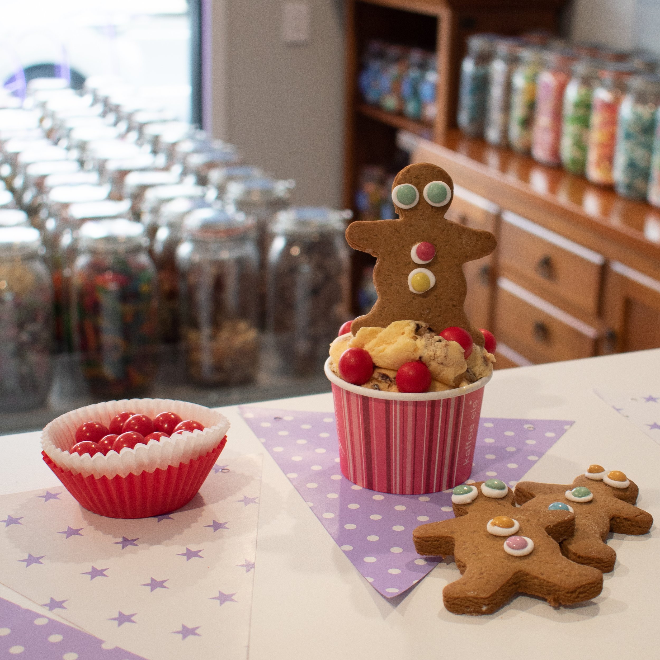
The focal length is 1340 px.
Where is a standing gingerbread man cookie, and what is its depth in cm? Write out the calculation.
Position in the image: (420, 254)
Edges: (420, 163), (421, 320)
Apparent size = √((421 - 420)² + (320 - 163)²) = 157 px
Real size ≈ 8.9 cm
Distance from the camera = focal length · real size / apparent size = 1340 · 8.9 / 157 = 76.0 cm
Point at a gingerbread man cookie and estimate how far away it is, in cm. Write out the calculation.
Position in the image: (505, 552)
Edges: (420, 525), (601, 583)
Apparent size = √((601 - 420)² + (583 - 525)²) = 190 px
Real size ≈ 9.8 cm
Distance from the camera = focal length · real size / apparent size = 1340 · 9.8 / 190 = 69.1 cm
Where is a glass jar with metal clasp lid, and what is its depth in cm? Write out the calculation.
Position in the image: (220, 297)
Edges: (216, 208), (222, 384)
Apparent size = √((222 - 216)² + (384 - 208)²) = 176 px
Real size ≈ 17.0 cm
Distance from the camera = focal length · real size / apparent size = 1340 · 17.0 / 176 = 129.4 cm
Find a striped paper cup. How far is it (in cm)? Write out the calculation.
Position in the image: (406, 436)
Edges: (337, 432), (476, 439)
Apparent size = √((476 - 337)² + (439 - 432)²) = 139 px
Real size ≈ 8.0 cm
Distance from the camera = focal length · real size / apparent size = 1340 · 8.0 / 139 = 77.1 cm
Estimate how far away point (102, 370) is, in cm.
124.4
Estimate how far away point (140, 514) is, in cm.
75.1
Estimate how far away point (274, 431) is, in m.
0.858
